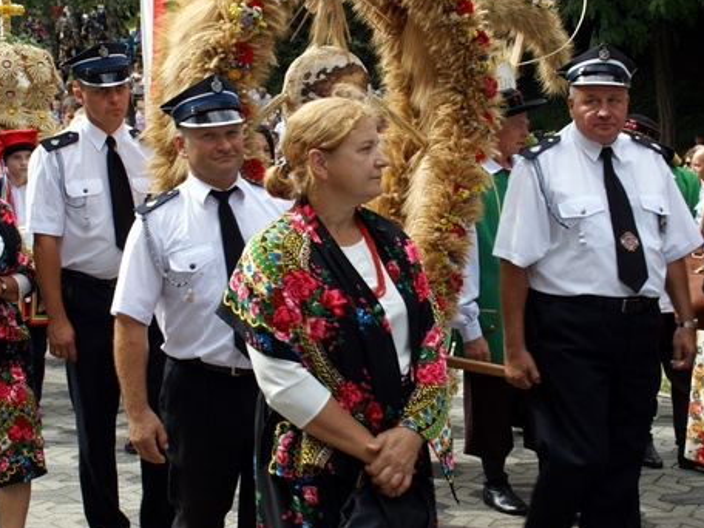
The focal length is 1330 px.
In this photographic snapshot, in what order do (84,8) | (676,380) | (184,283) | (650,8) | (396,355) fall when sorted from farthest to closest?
1. (84,8)
2. (650,8)
3. (676,380)
4. (184,283)
5. (396,355)

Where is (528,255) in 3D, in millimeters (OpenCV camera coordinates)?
(669, -32, 5045)

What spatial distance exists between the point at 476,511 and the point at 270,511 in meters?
3.11

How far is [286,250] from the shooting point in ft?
11.4

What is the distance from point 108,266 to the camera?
5.62 m

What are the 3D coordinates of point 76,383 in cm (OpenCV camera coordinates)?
(-117, 51, 560)

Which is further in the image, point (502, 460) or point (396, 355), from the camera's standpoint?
point (502, 460)

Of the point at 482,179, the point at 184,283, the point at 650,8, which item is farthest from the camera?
the point at 650,8

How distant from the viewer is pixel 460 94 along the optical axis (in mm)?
5818

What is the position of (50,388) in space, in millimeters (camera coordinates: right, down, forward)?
(-2252, 927, 9853)

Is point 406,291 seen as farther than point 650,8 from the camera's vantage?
No

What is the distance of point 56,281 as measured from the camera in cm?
552

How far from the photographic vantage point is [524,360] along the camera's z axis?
16.6 feet

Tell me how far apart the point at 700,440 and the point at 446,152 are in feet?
7.14

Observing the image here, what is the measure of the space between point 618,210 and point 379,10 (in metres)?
1.75

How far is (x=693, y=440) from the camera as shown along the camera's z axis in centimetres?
681

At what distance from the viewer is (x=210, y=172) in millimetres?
4523

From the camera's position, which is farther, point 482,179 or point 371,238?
point 482,179

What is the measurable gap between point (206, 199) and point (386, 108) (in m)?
1.70

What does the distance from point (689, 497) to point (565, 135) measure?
2.43 m

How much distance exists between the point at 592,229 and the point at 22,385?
239 centimetres

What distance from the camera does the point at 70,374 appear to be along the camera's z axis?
5.65m

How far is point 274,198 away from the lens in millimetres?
4776
